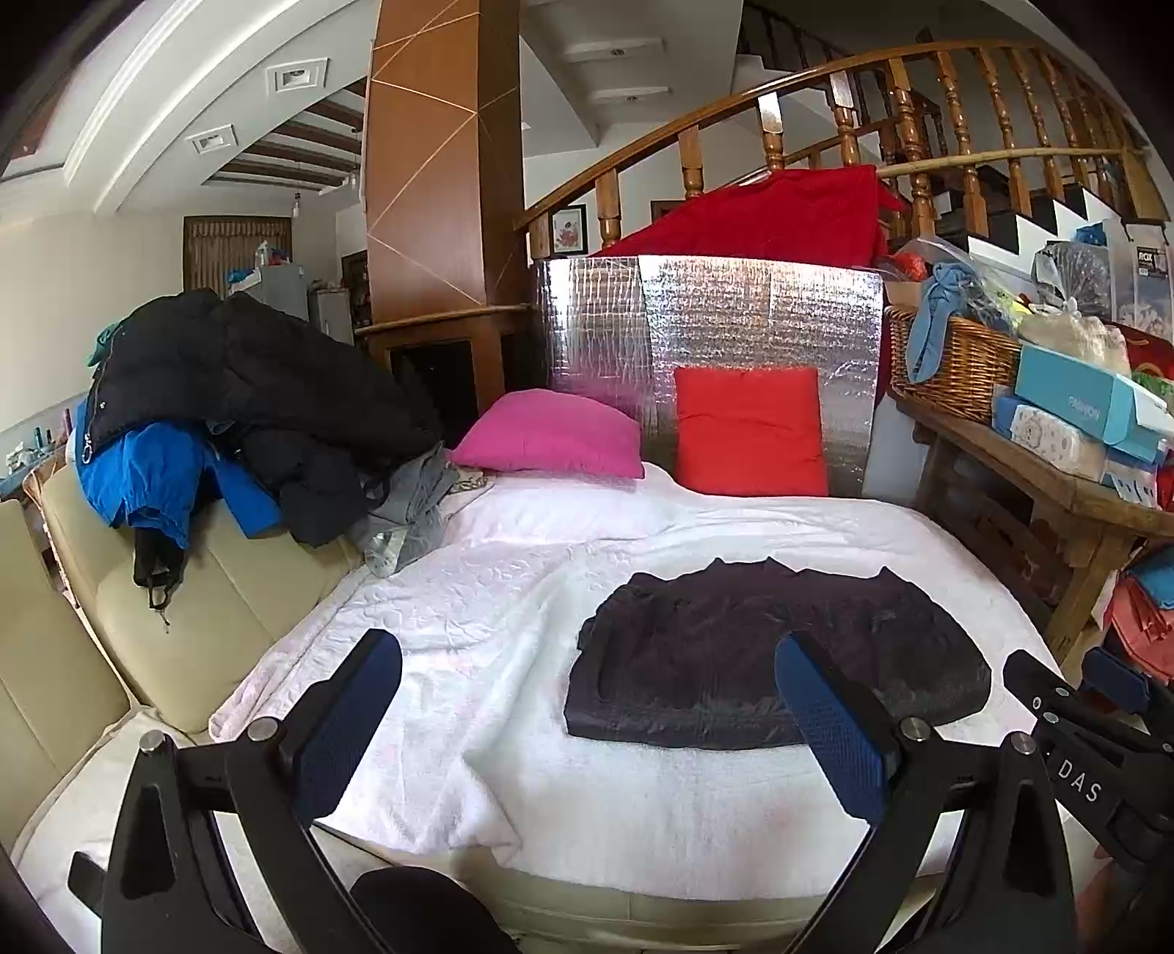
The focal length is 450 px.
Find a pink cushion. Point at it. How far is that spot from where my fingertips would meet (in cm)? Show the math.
Where the fingertips would meet: at (582, 619), depth ≈ 13.1 cm
Pink cushion: at (551, 445), depth ≈ 87.4 cm
Ahead = object depth - fingertip depth = 87.4 - 13.1 = 74.3 cm
Right of the fingertips ≈ -6.2 cm
Down from the fingertips ≈ -14.5 cm
Distance = sqrt(ahead^2 + right^2 + down^2) = sqrt(74.3^2 + (-6.2)^2 + (-14.5)^2) = 76.0 cm
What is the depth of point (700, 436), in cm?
110.4
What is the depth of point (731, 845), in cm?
31.0
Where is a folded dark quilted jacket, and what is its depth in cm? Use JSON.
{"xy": [764, 653], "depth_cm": 44.1}
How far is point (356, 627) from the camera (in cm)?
63.2
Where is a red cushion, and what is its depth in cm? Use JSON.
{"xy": [749, 434], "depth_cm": 107.3}
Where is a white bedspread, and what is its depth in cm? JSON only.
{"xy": [478, 610], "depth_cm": 65.6}
